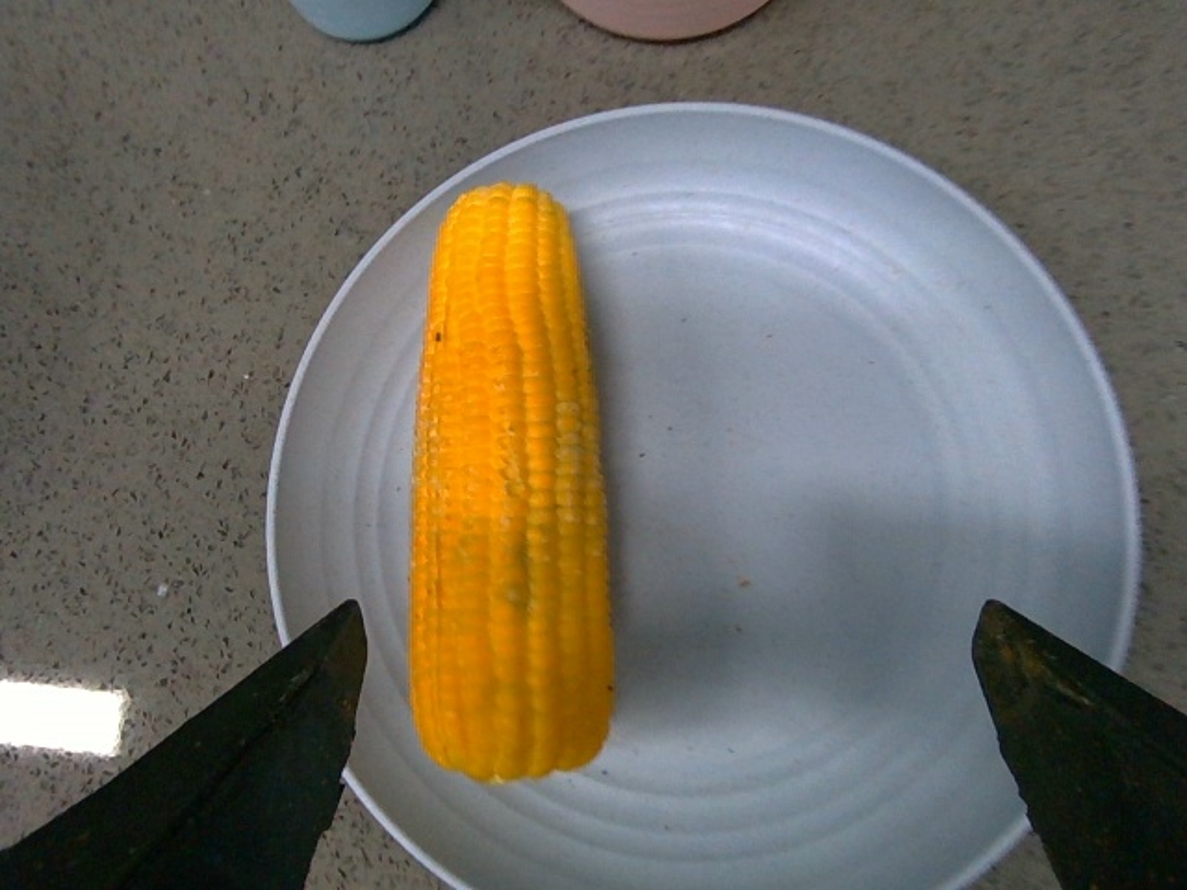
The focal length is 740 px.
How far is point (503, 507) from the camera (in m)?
0.168
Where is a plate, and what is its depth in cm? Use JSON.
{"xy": [863, 425], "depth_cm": 20.8}
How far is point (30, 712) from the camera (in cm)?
22.3
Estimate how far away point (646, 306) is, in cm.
22.0
